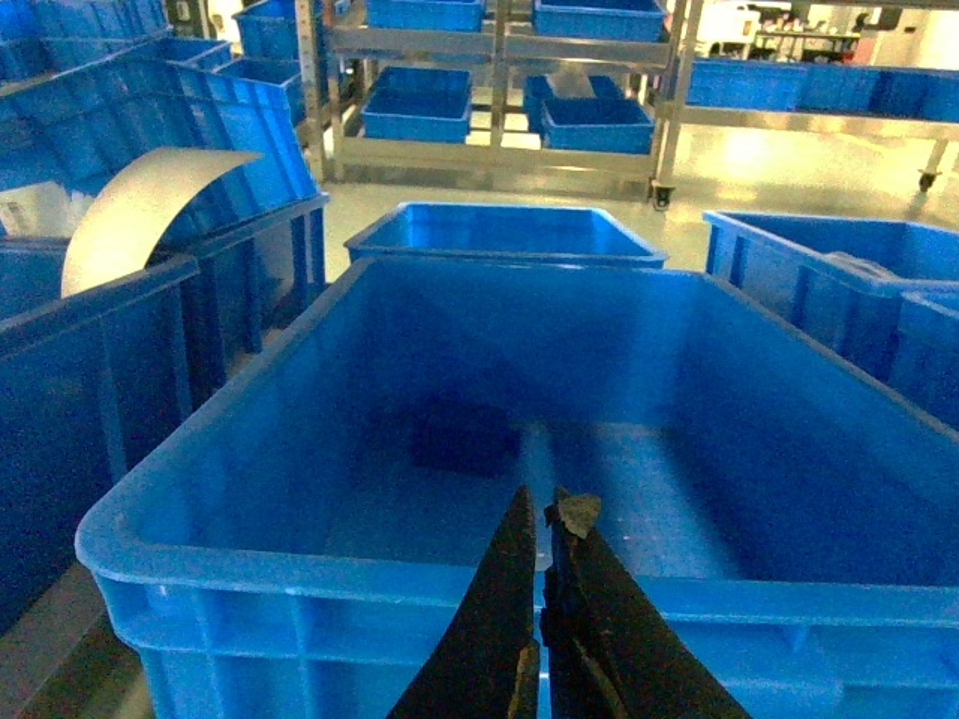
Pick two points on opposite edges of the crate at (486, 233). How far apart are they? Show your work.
True size ≈ 32.3 cm
Endpoints: (363, 231), (640, 237)
Size in pixels = √((640 - 363)² + (237 - 231)²) = 277 px
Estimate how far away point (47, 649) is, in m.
0.308
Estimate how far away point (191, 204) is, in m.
0.570
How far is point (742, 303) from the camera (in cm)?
45.2
